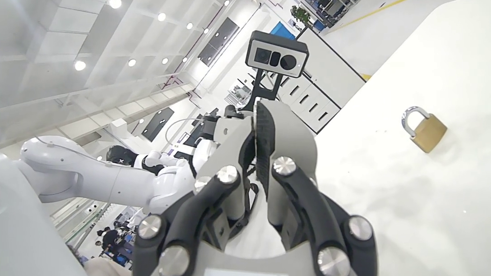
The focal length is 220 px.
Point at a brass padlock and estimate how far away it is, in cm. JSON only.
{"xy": [428, 134], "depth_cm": 27.6}
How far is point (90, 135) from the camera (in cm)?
414.7
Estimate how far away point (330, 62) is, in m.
1.810
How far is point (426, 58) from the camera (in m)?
0.417
